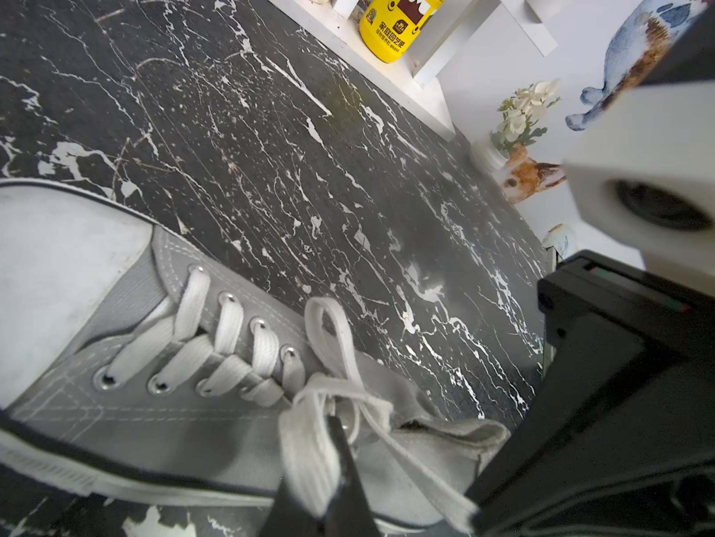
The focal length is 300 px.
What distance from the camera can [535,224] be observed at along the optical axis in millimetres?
658

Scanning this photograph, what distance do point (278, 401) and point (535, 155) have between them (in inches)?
25.06

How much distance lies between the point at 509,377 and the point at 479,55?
481 millimetres

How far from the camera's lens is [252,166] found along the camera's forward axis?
0.210m

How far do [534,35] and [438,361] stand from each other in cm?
38.7

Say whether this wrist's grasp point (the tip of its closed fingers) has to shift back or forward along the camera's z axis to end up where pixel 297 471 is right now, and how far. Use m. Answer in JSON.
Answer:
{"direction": "back", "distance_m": 0.025}

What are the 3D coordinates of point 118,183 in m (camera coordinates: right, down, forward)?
(-0.126, -0.042, 0.143)

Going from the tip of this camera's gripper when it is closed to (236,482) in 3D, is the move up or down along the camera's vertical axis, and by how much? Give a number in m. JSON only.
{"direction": "down", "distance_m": 0.033}

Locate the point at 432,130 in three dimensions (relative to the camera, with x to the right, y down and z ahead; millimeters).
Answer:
(114, -202, 483)

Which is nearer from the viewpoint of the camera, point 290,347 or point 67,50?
point 290,347

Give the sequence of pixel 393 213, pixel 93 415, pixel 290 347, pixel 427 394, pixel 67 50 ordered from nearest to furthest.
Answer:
pixel 93 415 → pixel 290 347 → pixel 67 50 → pixel 427 394 → pixel 393 213

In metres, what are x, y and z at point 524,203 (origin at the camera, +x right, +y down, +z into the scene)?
(0.327, -0.122, 0.640)

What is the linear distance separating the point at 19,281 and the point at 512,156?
68.3 centimetres

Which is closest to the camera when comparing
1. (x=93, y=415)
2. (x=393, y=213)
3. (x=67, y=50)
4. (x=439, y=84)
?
(x=93, y=415)

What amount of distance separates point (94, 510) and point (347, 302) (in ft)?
0.523

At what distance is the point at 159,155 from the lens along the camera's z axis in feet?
0.540

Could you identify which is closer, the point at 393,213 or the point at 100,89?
the point at 100,89

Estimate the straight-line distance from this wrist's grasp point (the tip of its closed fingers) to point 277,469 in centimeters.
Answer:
5.3

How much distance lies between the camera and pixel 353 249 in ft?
0.810

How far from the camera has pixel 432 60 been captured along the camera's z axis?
45.7cm

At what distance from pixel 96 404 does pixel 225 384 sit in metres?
0.040

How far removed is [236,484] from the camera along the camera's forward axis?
11.8 centimetres

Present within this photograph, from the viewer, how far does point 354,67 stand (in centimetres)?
39.0

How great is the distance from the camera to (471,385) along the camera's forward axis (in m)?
0.281

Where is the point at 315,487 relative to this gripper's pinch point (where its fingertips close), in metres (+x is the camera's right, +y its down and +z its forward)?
(0.002, -0.003, -0.029)

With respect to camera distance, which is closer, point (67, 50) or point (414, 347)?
point (67, 50)

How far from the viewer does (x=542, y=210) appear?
0.638 metres
